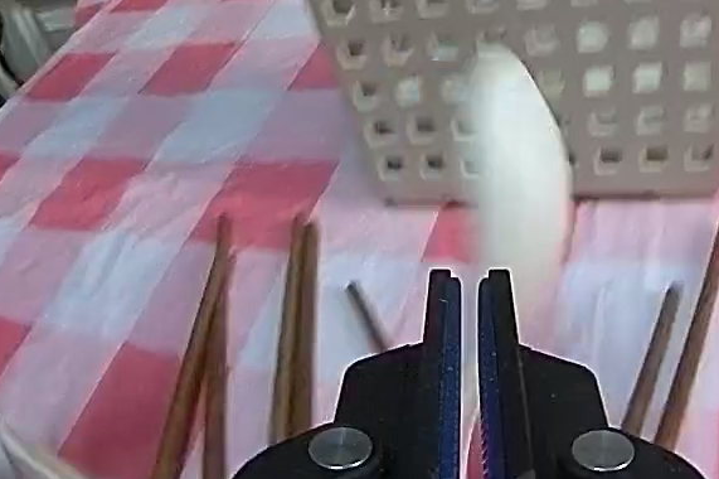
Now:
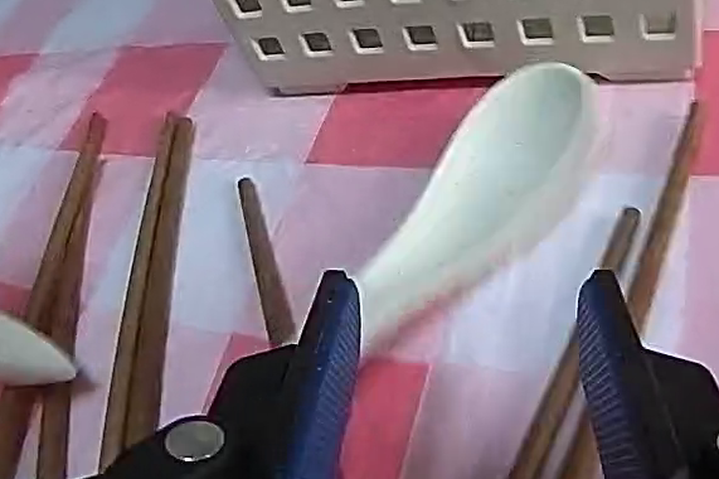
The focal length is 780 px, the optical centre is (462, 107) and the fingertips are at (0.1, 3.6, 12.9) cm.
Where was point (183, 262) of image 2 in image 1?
[321, 335]
